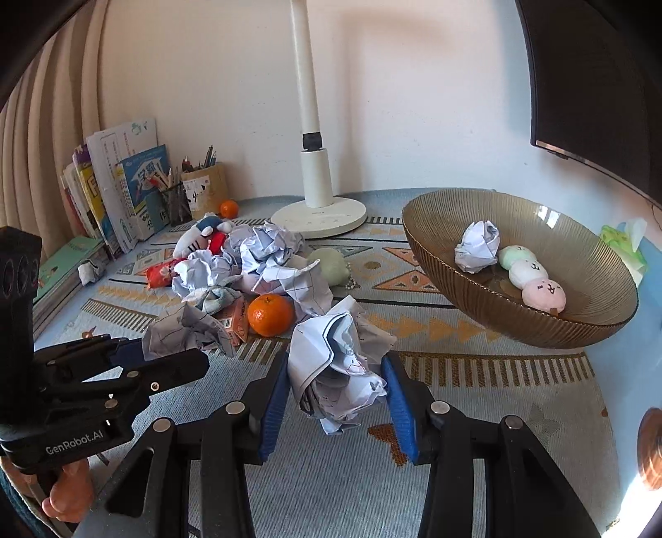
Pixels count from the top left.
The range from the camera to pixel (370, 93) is 14 in.
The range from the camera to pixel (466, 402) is 6 in.
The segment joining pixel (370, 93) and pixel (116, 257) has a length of 25 in.
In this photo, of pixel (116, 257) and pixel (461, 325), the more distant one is pixel (116, 257).
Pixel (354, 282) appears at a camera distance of 10 in.
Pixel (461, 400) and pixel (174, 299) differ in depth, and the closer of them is pixel (461, 400).
